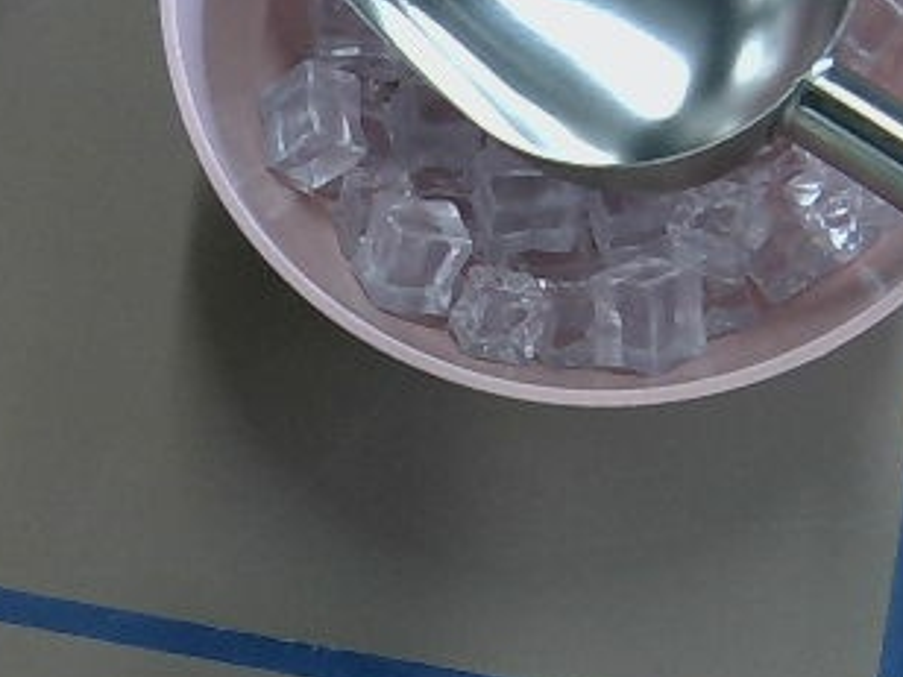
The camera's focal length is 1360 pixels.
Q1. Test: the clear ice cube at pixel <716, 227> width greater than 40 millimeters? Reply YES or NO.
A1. NO.

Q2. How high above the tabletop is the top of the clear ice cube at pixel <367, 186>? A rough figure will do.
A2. Approx. 50 millimeters.

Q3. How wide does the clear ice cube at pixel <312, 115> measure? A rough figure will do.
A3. Approx. 24 millimeters.

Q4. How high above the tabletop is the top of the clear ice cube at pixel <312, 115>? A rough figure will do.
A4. Approx. 60 millimeters.

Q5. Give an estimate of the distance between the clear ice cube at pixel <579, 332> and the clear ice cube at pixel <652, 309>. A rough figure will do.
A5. Approx. 19 millimeters.

